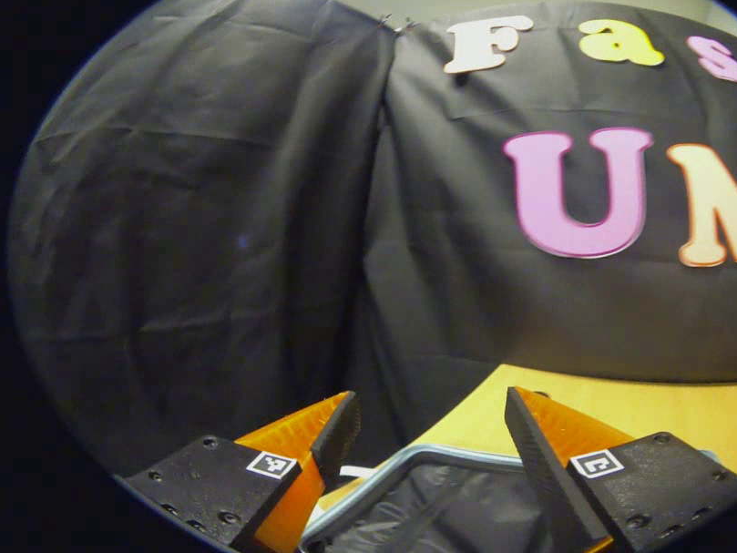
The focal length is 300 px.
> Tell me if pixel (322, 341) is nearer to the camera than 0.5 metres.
no
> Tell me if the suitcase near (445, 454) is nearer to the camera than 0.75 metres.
yes
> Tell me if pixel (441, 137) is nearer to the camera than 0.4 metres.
no
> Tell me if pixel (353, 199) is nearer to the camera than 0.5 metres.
no
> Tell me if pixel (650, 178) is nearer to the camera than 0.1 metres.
no
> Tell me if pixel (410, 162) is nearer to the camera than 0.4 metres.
no
